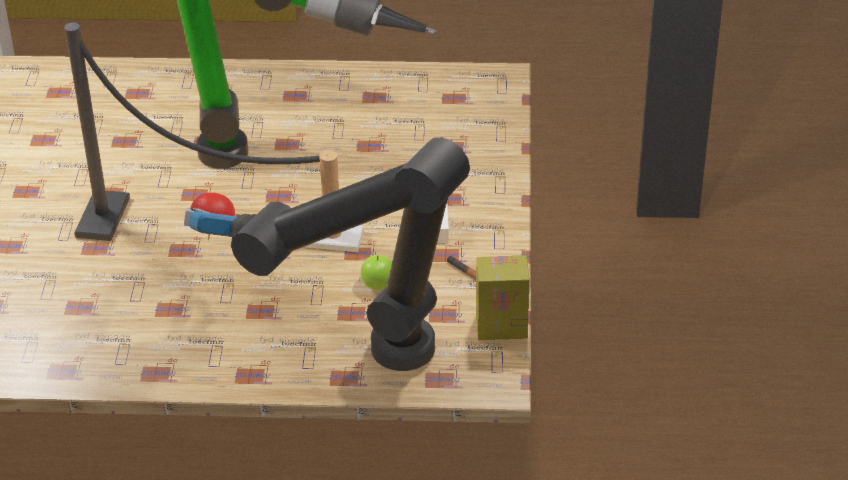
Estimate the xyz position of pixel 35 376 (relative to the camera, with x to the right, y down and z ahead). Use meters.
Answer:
(-0.620, 0.218, 2.951)

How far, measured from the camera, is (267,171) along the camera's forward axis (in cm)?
334.6

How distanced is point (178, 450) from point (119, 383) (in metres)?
1.131

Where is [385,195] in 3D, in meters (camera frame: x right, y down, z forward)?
(-0.056, -0.065, 2.701)

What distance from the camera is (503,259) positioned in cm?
295.8

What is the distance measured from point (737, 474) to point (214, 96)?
1468 millimetres

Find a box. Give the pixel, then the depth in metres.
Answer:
(502,297), 2.942 metres

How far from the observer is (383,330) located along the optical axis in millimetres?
2914

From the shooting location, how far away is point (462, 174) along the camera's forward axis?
2709 mm

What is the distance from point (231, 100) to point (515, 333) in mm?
709

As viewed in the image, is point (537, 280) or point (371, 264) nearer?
point (371, 264)

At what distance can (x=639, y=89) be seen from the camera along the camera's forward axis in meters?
5.042

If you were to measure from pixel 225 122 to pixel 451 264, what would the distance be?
1.628 feet

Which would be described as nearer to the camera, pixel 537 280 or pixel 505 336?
pixel 505 336

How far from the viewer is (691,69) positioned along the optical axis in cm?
432.8

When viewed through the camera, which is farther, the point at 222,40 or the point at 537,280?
the point at 222,40

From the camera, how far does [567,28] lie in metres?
5.271

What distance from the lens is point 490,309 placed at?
2.958 metres
